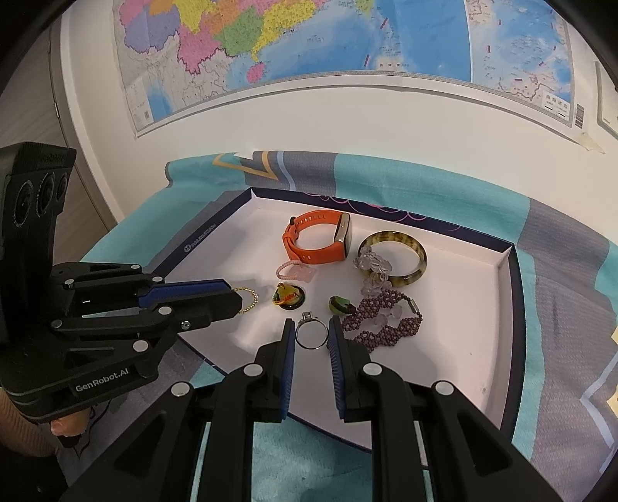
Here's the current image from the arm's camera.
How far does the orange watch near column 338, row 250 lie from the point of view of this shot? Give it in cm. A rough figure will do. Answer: About 20 cm.
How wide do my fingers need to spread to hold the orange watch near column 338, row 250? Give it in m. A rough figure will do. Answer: The orange watch near column 338, row 250: about 0.06 m.
